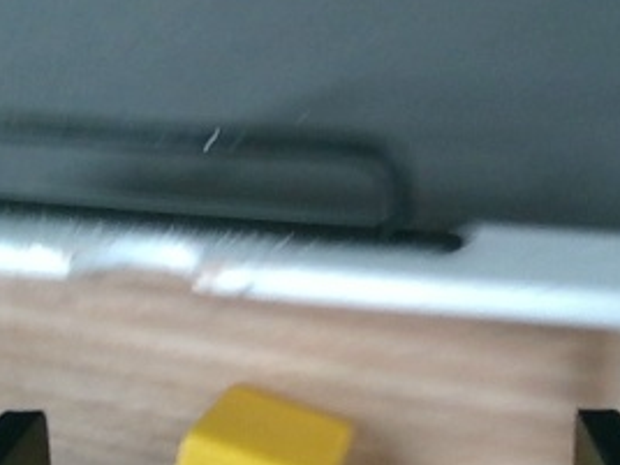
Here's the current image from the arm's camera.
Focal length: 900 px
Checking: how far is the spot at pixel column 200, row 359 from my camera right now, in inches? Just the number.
14.1

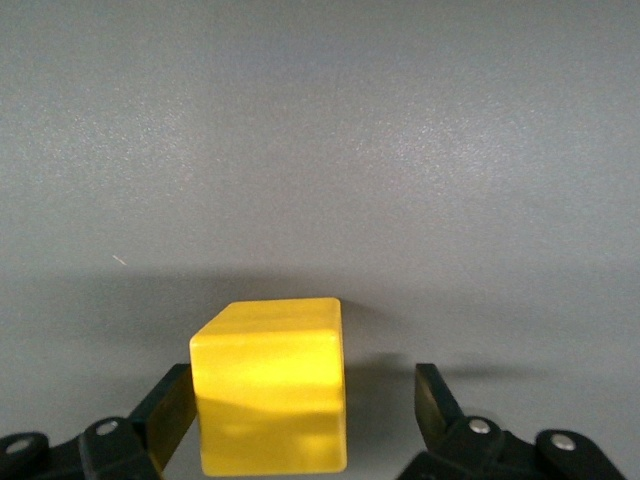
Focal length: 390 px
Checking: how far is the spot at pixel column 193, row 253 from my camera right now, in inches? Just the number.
6.7

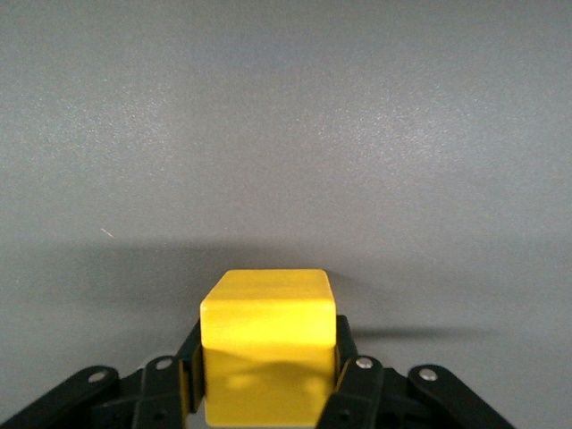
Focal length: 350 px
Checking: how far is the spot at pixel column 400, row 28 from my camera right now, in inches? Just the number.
6.4

